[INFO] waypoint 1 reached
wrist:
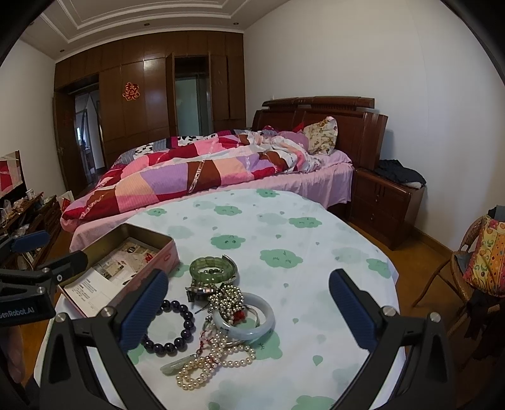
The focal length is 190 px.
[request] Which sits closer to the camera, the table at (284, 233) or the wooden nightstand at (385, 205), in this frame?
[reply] The table
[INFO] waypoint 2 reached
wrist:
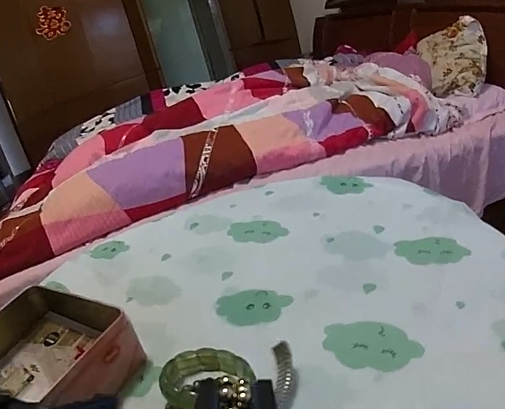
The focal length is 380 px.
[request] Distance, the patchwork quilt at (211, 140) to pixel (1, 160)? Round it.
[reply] 422 centimeters
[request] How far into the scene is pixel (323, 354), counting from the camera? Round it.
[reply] 24 centimeters
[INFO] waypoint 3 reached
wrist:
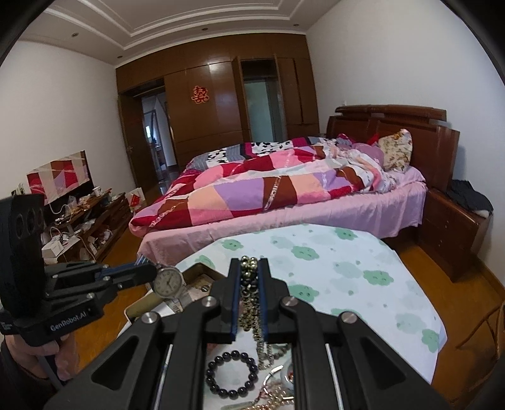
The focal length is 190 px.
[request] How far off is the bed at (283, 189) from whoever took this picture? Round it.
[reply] 98 centimeters
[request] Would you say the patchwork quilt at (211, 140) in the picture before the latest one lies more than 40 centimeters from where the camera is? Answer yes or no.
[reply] Yes
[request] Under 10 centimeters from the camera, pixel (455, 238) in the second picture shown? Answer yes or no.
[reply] No
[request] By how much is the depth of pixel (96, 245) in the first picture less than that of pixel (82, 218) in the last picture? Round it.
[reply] 113 centimeters
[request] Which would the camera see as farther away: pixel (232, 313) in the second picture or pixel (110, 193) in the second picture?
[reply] Pixel (110, 193) in the second picture
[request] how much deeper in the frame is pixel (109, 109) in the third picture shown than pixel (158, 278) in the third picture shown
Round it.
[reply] 199 centimeters
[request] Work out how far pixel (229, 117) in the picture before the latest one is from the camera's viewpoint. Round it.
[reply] 115 centimeters
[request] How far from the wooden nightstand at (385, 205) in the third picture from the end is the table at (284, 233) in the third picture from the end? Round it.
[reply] 115 centimeters
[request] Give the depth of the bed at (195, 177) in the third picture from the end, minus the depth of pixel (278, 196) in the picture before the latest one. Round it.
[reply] 49 centimeters
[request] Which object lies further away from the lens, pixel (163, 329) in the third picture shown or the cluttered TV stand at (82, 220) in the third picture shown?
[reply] The cluttered TV stand at (82, 220) in the third picture shown
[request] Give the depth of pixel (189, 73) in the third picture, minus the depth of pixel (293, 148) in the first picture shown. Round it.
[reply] 121 centimeters
